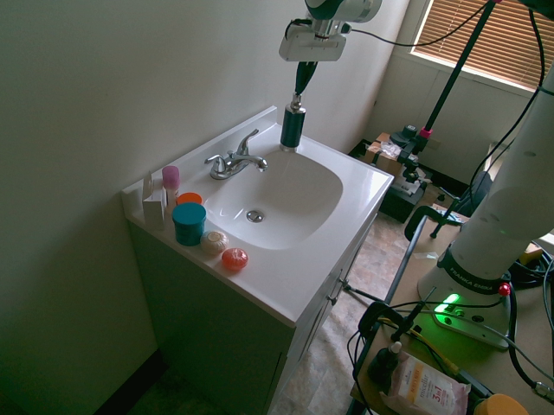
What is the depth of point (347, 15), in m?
0.731
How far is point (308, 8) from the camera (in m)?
0.717
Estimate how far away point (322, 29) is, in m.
0.832
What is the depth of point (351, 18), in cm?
74.6
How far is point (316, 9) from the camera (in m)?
0.701
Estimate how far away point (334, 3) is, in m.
0.677
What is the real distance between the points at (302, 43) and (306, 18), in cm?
5.7
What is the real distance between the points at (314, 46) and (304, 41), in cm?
4.0
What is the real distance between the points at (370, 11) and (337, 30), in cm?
12.4
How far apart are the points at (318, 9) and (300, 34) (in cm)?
13.1
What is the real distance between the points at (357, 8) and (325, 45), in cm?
18.4
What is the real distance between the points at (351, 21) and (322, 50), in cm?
15.0
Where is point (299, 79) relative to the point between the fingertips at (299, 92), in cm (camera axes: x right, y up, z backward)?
0.0, 2.2, 3.5
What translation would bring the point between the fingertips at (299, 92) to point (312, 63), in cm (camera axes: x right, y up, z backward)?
3.4, 5.7, 5.9
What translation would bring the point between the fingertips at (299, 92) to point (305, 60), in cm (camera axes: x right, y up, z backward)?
1.0, 5.2, 9.2
